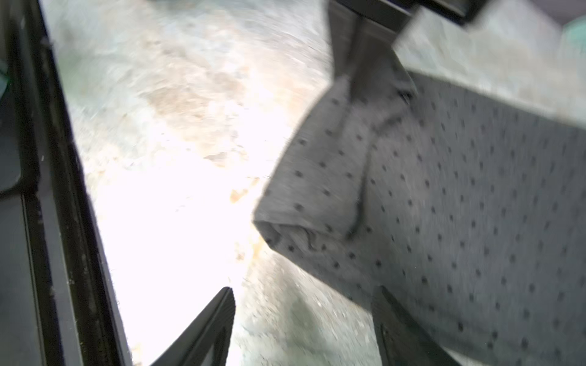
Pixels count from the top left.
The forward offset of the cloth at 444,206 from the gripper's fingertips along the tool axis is 3.8 in.
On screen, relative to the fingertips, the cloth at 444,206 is higher.
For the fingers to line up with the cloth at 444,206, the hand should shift 5.2 in right.
